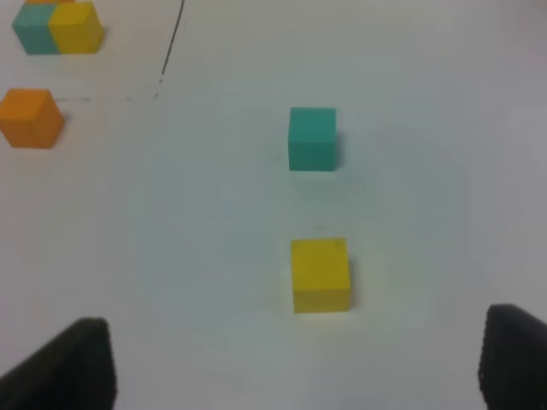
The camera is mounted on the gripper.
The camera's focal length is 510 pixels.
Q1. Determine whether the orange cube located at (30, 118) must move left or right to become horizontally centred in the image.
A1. Right.

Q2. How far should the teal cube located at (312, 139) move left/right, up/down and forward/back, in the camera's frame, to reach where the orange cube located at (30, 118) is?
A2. 9.7 inches left, 0.8 inches up, 1.0 inches forward.

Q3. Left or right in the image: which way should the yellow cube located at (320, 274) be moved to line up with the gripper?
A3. Left.

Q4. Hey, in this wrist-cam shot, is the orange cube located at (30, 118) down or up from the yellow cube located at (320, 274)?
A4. Up.

